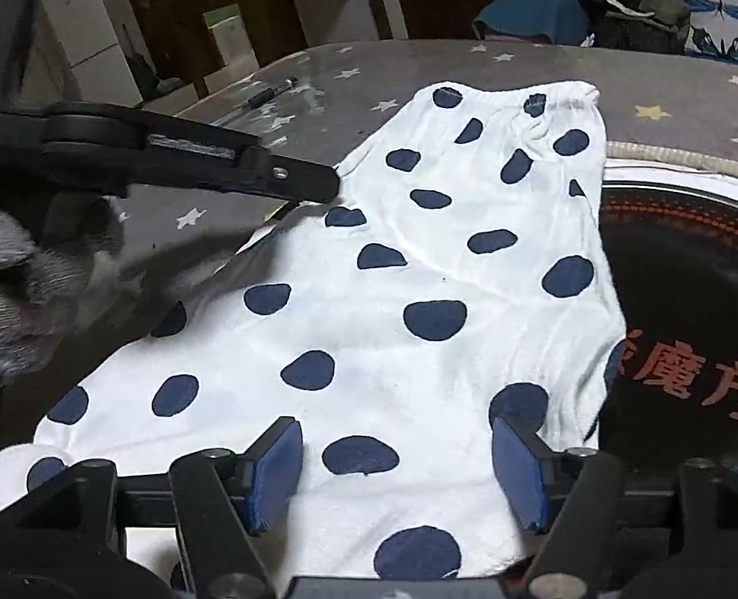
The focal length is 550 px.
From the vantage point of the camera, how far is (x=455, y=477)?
13.8 cm

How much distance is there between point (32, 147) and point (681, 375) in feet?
0.782

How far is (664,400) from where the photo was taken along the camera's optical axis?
160mm

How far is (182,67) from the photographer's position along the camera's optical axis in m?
4.079

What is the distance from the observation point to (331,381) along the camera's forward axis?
19.7cm

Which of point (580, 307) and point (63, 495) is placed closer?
point (63, 495)

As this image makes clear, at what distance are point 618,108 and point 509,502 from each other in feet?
0.986

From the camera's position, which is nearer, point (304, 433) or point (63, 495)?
point (63, 495)

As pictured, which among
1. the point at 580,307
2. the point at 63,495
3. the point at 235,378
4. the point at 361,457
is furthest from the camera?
the point at 235,378

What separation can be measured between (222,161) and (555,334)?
136 mm

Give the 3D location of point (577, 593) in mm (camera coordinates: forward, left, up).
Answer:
(53, -23, -34)

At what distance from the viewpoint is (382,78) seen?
0.499m

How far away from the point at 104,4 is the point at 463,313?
471.5 centimetres

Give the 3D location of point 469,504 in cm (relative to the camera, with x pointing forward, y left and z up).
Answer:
(12.9, -2.5, -5.1)

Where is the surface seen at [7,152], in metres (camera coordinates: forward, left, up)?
(0.156, 0.127, 0.051)

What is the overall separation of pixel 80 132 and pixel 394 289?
13.5cm

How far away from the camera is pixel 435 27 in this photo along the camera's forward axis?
2512mm

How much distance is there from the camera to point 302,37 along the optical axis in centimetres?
303.8

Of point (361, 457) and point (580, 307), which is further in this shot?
point (580, 307)

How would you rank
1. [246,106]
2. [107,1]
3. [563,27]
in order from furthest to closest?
1. [107,1]
2. [563,27]
3. [246,106]

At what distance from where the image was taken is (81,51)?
361.3 cm

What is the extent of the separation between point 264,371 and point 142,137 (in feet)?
0.328

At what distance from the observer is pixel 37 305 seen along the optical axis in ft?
0.621
